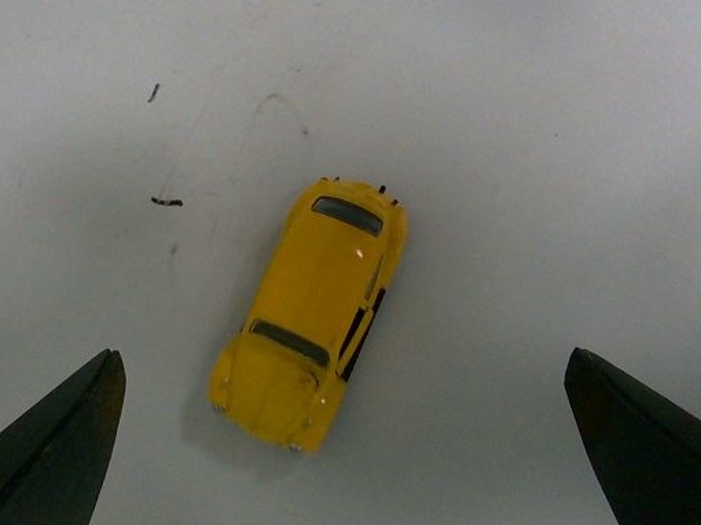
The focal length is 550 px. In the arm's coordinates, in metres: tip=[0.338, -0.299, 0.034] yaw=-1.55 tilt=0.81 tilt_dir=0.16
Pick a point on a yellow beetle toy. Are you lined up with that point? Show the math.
Yellow beetle toy: at (314, 311)
Going straight down, the gripper lands at: (346, 372)
Error right in the picture ≈ -0.010 m
Error up in the picture ≈ 0.018 m
Picture right, in the arm's axes = (cos(yaw), sin(yaw)) = (cos(-1.55), sin(-1.55)) = (0.021, -1.000)
Picture up, in the arm's axes = (-sin(yaw), cos(yaw)) = (1.000, 0.021)
Move = error right × picture right + error up × picture up = -0.010 × (0.021, -1.000) + 0.018 × (1.000, 0.021) = (0.018, 0.010) m
New position = tip + move = (0.338, -0.299) + (0.018, 0.010) = (0.356, -0.289) m
Distance to move = √(0.018² + 0.010²) = 0.021 m
Lined up (within 0.02 m)? 0.021 ≥ 0.02, so no
